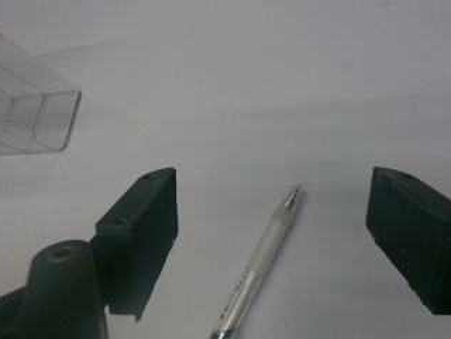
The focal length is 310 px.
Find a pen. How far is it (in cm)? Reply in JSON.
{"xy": [257, 269], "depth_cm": 16.6}
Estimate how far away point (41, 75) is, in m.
0.242
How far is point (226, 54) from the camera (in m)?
0.232
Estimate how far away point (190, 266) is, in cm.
18.7
